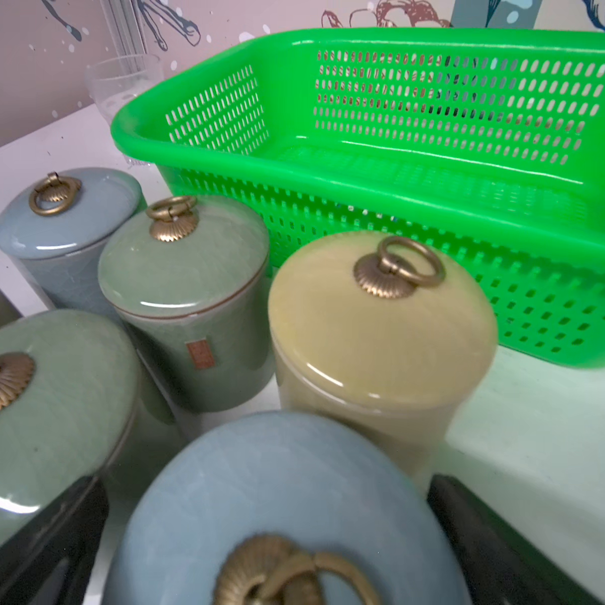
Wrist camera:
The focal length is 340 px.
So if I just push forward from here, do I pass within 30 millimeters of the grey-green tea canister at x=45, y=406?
no
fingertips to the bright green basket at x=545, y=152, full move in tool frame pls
right: 246 millimeters / up: 63 millimeters / forward: 259 millimeters
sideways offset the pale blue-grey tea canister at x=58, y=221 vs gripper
left: 103 millimeters
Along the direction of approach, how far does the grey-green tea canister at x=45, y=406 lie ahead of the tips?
13 millimeters
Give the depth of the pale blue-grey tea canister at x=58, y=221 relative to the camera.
169 millimeters
